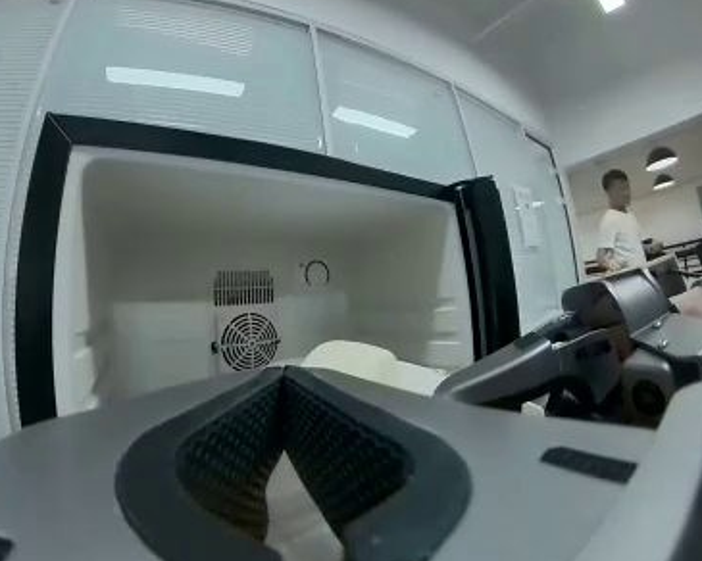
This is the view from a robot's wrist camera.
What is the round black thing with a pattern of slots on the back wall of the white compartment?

A fan grille

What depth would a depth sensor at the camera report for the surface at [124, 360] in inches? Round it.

11

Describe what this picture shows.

A robot gripper is in front of an open, white-lined compartment that looks like a small fridge, with a person in a white shirt standing in the background on the right.

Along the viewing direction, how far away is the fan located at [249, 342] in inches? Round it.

14

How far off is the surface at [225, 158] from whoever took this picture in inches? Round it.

7

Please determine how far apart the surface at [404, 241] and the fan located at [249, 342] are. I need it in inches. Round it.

10

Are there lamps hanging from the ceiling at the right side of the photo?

Yes, there are.

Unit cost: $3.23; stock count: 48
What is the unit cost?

$3.23

